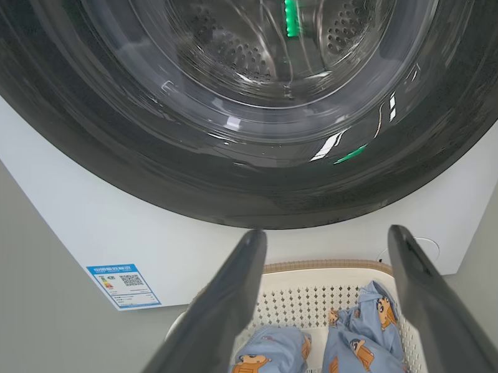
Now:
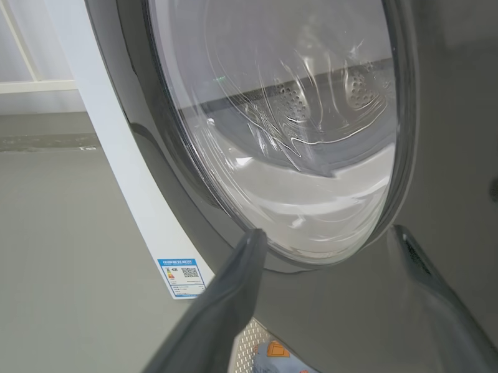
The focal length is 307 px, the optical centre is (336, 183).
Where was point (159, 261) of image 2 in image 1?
[90, 269]
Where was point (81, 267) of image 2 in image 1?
[8, 274]
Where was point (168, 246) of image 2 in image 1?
[96, 251]
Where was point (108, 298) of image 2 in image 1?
[40, 312]
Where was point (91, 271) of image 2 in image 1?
[20, 278]
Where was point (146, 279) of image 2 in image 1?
[86, 286]
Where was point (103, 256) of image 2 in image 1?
[36, 259]
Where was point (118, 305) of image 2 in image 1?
[52, 320]
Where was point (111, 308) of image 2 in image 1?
[42, 325]
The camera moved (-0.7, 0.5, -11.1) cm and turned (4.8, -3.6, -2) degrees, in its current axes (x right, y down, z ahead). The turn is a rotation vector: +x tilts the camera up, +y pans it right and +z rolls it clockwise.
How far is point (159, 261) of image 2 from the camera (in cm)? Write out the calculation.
Match in image 1: (90, 269)
Lens distortion: too large to triangulate
Estimated depth: about 52.1 cm
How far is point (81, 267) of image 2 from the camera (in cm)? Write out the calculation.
Match in image 1: (8, 274)
Lens distortion: too large to triangulate
Estimated depth: about 66.5 cm
